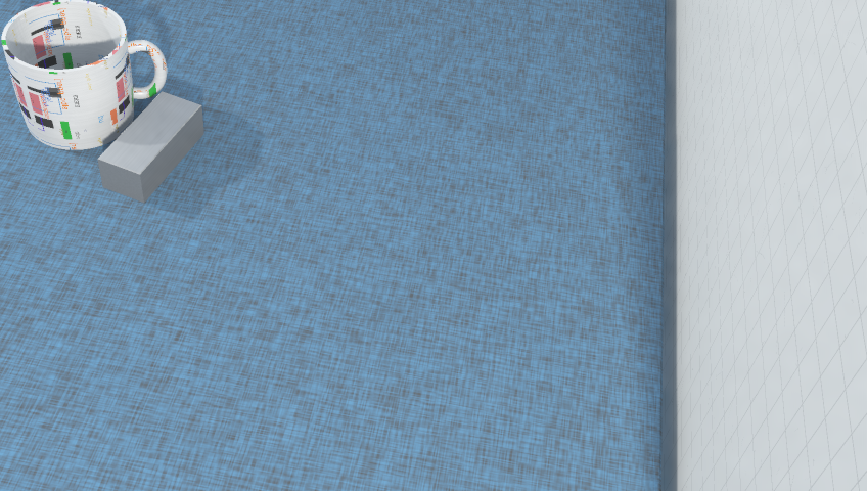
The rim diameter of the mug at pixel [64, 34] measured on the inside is 0.089 meters.
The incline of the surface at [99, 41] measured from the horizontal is 89 degrees.
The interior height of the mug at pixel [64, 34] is 0.083 meters.
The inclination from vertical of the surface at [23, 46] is 1 degree.
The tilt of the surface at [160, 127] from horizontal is 0 degrees.
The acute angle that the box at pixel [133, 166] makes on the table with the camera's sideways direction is 68 degrees.
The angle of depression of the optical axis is 48 degrees.
